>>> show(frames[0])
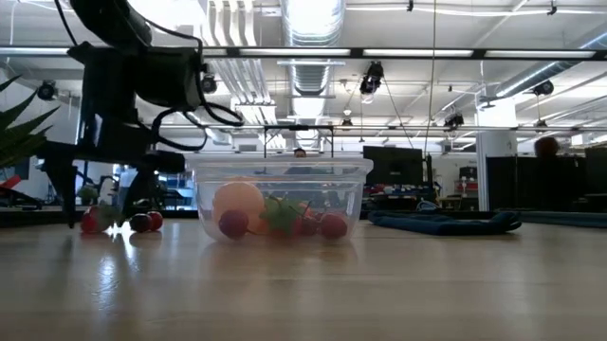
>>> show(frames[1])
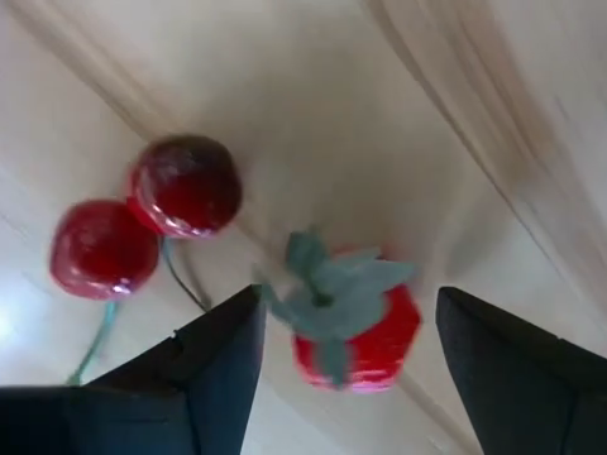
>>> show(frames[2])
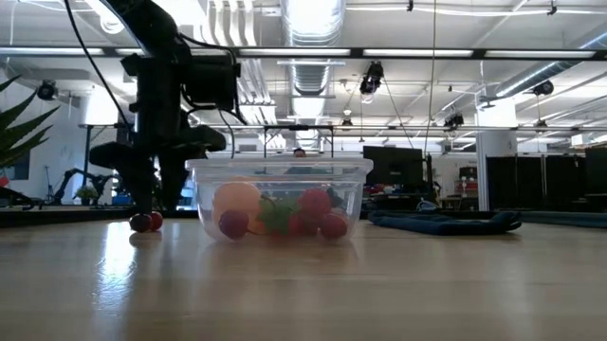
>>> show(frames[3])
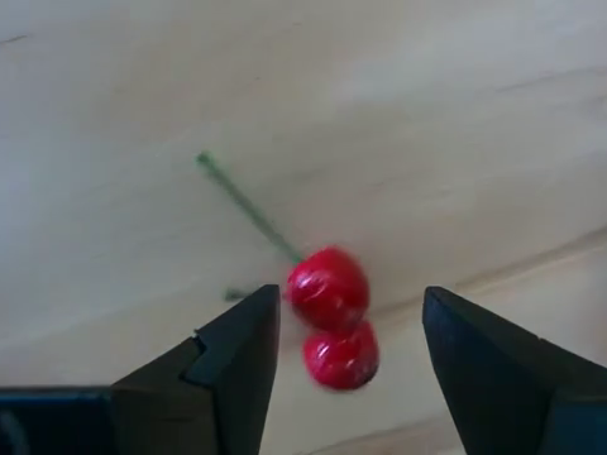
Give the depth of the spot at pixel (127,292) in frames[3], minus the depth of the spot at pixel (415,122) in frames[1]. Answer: 30 millimetres
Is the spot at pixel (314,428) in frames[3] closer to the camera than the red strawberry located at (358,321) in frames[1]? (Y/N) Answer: N
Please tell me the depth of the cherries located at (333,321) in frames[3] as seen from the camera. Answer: 113 millimetres
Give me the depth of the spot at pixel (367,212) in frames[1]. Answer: 104 millimetres
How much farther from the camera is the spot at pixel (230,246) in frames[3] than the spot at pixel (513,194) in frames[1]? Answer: 21 millimetres
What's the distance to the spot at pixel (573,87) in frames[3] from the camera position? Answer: 111 millimetres
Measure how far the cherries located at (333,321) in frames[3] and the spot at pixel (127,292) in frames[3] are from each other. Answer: 63 millimetres
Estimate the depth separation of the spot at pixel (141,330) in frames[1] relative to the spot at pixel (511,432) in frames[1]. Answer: 46 millimetres
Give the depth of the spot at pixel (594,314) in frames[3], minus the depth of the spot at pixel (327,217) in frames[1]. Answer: 40 millimetres
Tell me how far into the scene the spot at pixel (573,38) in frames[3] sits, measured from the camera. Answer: 106 millimetres
